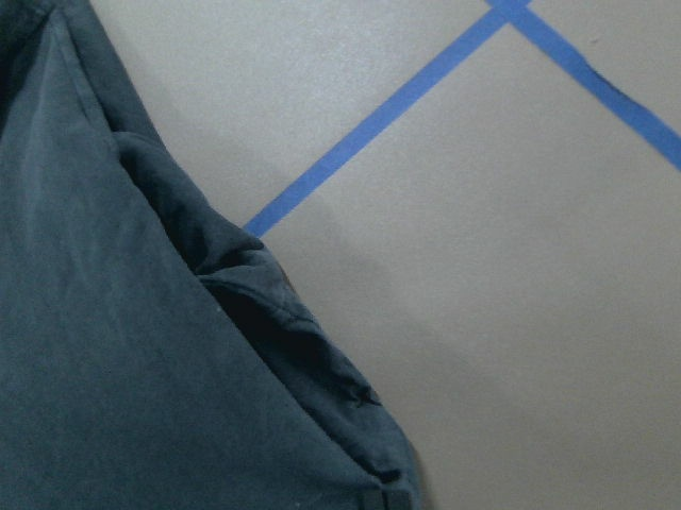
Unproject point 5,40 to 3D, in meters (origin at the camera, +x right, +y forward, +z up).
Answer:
(-0.175, 0.254, 0.111)

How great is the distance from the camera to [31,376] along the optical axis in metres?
0.212

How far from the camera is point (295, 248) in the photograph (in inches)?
8.77

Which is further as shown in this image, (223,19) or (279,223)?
(223,19)

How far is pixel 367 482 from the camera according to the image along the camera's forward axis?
174mm

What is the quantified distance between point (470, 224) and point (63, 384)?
18.5cm

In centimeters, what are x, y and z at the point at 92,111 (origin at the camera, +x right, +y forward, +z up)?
(-11.9, 23.4, 6.8)

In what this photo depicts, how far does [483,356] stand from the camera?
0.639ft

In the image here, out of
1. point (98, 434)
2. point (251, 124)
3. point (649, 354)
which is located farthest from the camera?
point (251, 124)

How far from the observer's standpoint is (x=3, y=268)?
0.742 ft

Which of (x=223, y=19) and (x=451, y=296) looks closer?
(x=451, y=296)

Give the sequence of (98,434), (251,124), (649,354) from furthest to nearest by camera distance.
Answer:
(251,124)
(98,434)
(649,354)

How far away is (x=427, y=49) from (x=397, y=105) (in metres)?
0.030

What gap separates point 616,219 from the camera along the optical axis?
0.191 metres

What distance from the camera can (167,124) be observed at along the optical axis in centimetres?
25.3

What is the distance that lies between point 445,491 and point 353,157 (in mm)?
144

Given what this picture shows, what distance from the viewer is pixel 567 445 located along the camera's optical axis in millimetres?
182

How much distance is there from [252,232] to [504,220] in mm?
112

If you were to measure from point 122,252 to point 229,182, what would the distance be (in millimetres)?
59

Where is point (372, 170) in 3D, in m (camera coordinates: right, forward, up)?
(0.014, 0.220, 0.037)

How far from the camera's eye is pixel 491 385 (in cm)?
19.2
